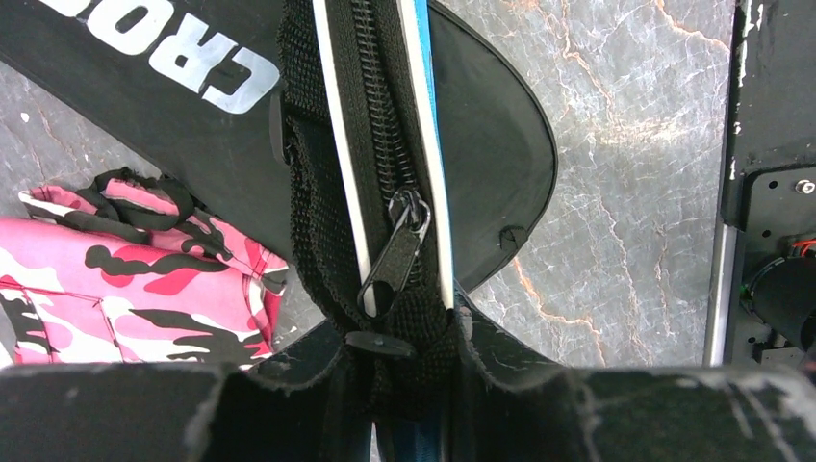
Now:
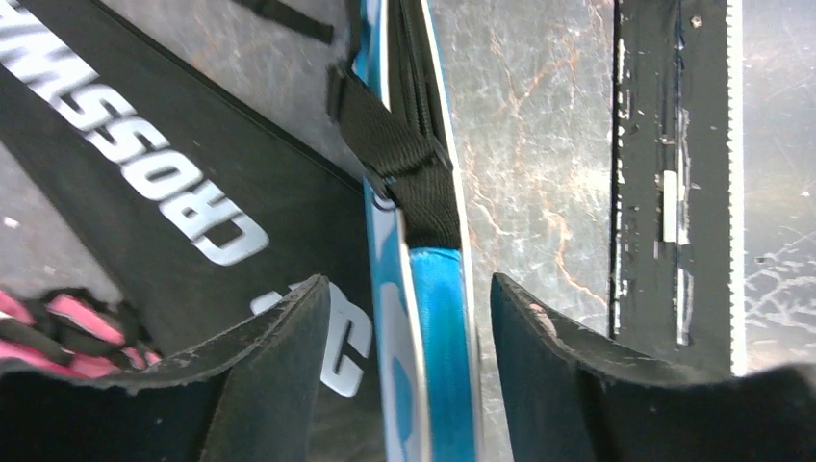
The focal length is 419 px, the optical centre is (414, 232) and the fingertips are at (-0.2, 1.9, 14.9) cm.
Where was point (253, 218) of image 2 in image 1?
[253, 48]
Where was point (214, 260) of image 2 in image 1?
[229, 110]
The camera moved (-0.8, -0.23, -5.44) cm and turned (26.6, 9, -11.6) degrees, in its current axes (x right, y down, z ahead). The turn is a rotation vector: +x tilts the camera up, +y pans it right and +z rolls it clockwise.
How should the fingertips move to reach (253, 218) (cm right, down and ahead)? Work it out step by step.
Same point in image 1: (253, 48)
Lens distortion: small
Corrected for the turn = (253, 48) rotated by (-26.6, -9, 11.6) degrees = (214, 214)
Shift in x = 214 - 253 = -39 px
Pixels from centre = 214 - 414 = -200 px
Depth = (focal length * move right - pixels from centre * move ahead) / shift = (419 * (-0.8) - (-200) * (-5.44)) / (-39) = (-335.2 - 1088) / (-39) = -1423.2 / (-39) = 36.5 cm
Right of the camera = (x - centre x) * depth / focal length = (253 - 414) * 36.5 / 419 = -14.0 cm
Down from the camera = (y - centre y) * depth / focal length = (218 - 232) * 36.5 / 419 = -1.2 cm
Offset = (right, down, depth) - fingertips = (-14.0, -1.2, 36.5) - (-0.2, 1.9, 14.9) = (-13.8, -3.1, 21.6) cm
Between the fingers? no
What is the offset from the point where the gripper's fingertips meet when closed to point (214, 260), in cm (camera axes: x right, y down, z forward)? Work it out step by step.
Same point in image 1: (229, 110)
Lens distortion: small
Corrected for the turn = (229, 110) rotated by (-26.6, -9, 11.6) degrees = (165, 263)
Shift in x = 165 - 214 = -49 px
Pixels from centre = 165 - 414 = -249 px
Depth = (focal length * move right - pixels from centre * move ahead) / shift = (419 * (-0.8) - (-249) * (-5.44)) / (-49) = (-335.2 - 1354.56) / (-49) = -1689.76 / (-49) = 34.5 cm
Right of the camera = (x - centre x) * depth / focal length = (214 - 414) * 34.5 / 419 = -16.5 cm
Down from the camera = (y - centre y) * depth / focal length = (260 - 232) * 34.5 / 419 = 2.3 cm
Offset = (right, down, depth) - fingertips = (-16.5, 2.3, 34.5) - (-0.2, 1.9, 14.9) = (-16.3, 0.4, 19.6) cm
Between the fingers? no
